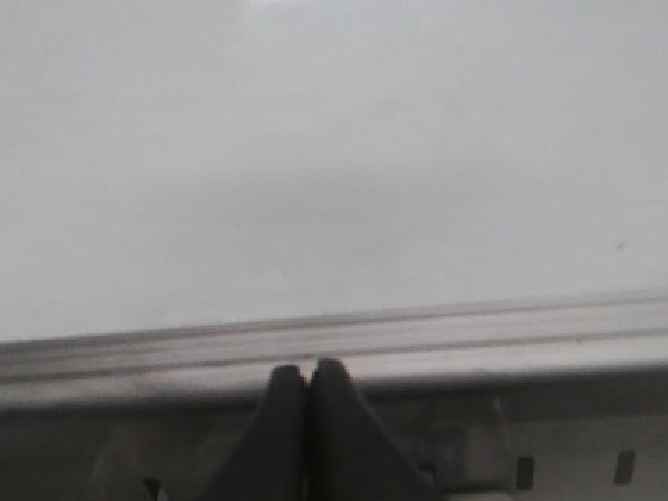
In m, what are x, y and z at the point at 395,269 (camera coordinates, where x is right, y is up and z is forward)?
(0.017, -0.005, 0.190)

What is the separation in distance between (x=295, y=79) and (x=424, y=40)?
3.8 cm

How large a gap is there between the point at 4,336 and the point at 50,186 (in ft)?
0.151

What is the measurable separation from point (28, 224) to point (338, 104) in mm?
100

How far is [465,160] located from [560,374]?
61 mm

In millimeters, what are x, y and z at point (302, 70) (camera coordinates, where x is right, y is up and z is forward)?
(-9, 52, 193)

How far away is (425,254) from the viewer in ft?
0.620

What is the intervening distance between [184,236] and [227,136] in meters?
0.032

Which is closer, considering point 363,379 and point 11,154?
point 363,379

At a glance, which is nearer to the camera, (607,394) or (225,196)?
(607,394)

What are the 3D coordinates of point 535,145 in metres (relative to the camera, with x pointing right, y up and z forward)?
(0.055, 0.029, 0.188)

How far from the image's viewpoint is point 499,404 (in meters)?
0.178

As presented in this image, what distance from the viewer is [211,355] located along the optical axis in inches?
7.27

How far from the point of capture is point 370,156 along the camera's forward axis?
7.55 inches

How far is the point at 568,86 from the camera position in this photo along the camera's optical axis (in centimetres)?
18.7

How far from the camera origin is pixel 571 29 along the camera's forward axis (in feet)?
0.614

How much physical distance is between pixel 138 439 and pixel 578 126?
0.498 feet

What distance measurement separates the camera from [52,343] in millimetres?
194

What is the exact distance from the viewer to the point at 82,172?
7.89 inches

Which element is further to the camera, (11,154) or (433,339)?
(11,154)

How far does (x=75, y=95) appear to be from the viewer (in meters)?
0.200
